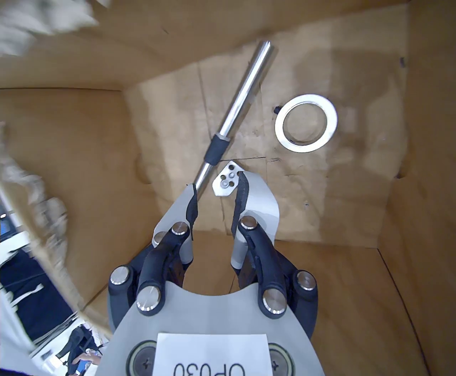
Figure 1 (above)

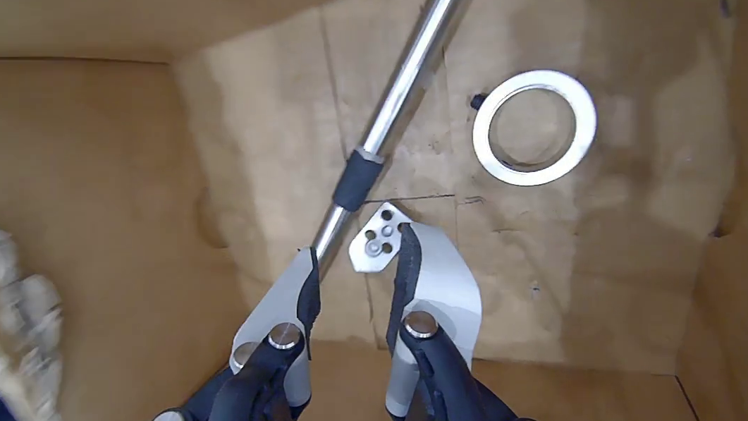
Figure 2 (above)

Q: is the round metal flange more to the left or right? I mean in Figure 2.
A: Right.
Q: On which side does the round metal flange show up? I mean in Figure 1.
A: Right.
